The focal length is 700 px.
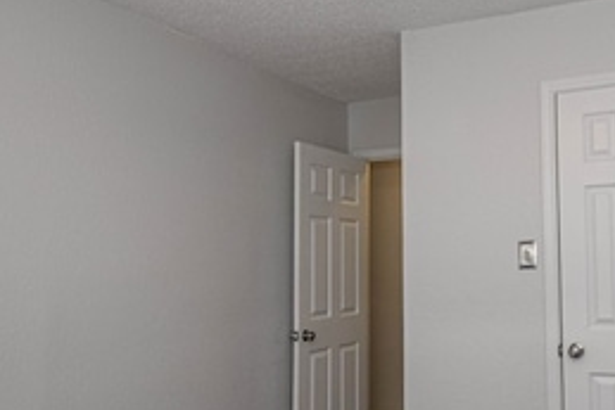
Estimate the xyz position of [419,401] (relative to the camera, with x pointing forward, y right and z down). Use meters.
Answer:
(3.16, 0.53, 0.90)

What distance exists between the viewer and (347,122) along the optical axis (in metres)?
4.80

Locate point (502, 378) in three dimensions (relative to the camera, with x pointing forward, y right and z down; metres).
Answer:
(2.95, 0.86, 0.76)

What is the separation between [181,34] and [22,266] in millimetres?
1337

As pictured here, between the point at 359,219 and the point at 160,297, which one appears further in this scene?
the point at 359,219

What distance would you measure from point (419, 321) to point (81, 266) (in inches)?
56.6

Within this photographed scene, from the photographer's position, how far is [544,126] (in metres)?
2.88

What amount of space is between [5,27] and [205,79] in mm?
1023

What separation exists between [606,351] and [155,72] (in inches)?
92.0

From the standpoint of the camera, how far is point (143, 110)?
330 cm

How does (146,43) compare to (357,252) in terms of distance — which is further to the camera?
(357,252)

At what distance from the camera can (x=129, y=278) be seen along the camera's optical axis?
319 cm

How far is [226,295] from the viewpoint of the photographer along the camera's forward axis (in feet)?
12.1

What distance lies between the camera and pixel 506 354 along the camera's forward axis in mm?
2945

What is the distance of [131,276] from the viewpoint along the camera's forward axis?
3.20 m

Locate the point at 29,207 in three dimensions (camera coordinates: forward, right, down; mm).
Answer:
(2829, -996, 10)

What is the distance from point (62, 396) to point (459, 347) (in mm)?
1609

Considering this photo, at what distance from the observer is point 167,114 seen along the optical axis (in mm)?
3416

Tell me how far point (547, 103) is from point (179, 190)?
5.74 ft

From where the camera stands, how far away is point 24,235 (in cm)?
281

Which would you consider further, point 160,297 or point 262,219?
point 262,219
